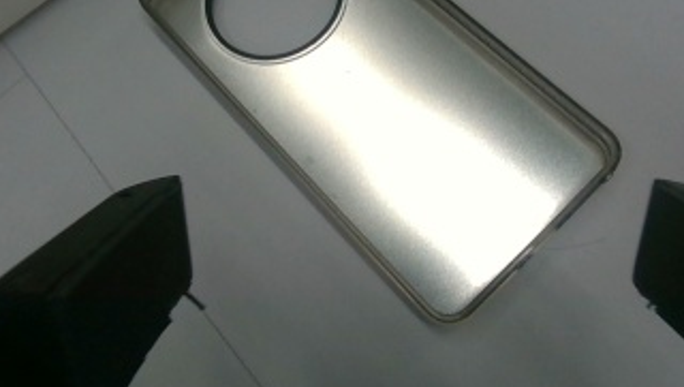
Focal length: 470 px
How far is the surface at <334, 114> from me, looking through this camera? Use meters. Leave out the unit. 0.16
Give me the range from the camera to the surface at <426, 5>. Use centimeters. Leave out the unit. 16
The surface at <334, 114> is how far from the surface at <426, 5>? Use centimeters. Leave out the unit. 5
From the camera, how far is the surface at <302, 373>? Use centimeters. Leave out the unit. 14
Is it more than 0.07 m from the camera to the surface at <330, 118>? Yes.
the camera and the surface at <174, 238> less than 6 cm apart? No.
